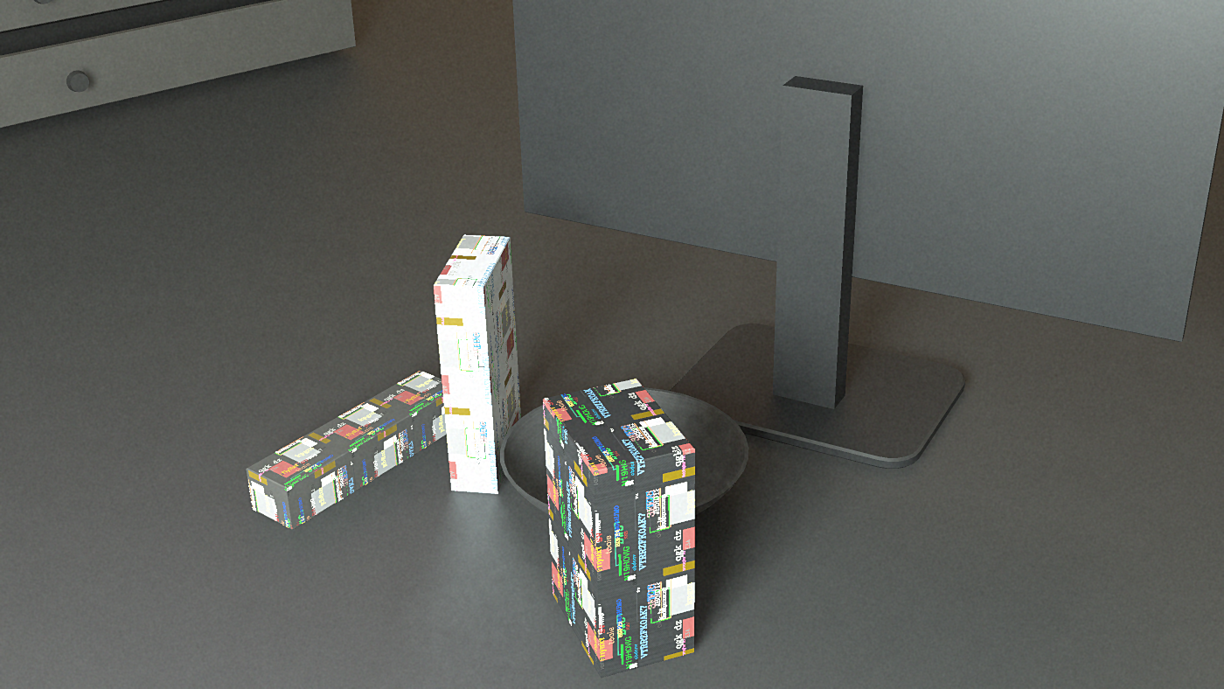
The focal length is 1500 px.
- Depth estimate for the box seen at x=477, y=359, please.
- 1.102 m
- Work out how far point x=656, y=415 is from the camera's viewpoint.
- 0.946 m
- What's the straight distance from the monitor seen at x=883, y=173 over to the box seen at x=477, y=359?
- 0.343 m
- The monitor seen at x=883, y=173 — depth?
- 1.154 m
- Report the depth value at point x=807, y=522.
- 1.114 m
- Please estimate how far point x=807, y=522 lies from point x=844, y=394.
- 0.173 m
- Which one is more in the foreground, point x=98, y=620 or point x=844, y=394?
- point x=98, y=620
